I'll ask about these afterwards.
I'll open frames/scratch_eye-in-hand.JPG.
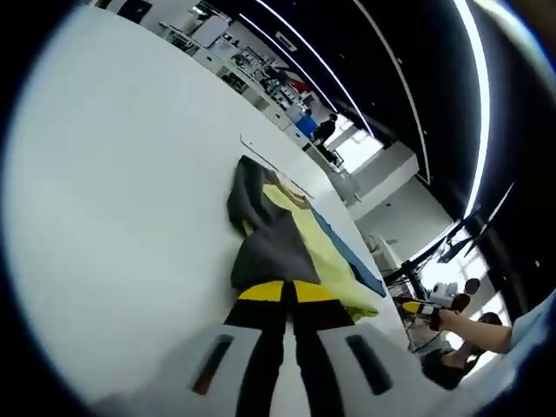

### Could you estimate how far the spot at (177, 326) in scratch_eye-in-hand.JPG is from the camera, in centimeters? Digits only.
8.8

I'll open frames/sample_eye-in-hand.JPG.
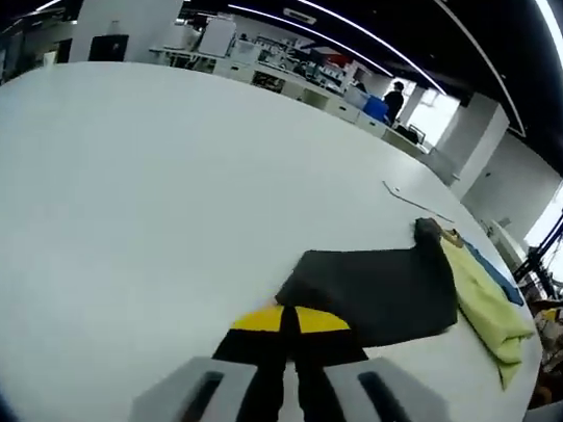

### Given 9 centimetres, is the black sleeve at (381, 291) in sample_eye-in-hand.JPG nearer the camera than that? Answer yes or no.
No

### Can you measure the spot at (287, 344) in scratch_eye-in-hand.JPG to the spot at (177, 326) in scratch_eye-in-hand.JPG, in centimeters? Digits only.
11.1

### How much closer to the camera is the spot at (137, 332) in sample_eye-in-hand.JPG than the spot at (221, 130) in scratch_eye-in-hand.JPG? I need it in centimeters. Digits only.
26.6

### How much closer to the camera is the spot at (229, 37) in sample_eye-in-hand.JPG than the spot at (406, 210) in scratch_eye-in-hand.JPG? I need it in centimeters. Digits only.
284.5

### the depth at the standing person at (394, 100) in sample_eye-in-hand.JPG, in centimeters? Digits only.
375.0

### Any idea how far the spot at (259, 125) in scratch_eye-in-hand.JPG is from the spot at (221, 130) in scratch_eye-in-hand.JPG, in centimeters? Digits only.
32.8

